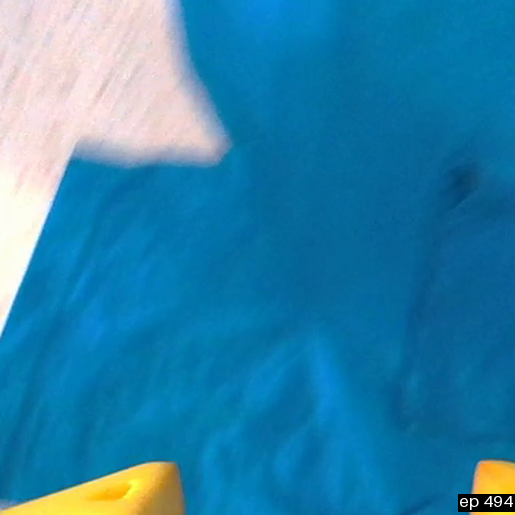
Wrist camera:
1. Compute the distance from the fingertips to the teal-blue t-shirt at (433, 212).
249 mm
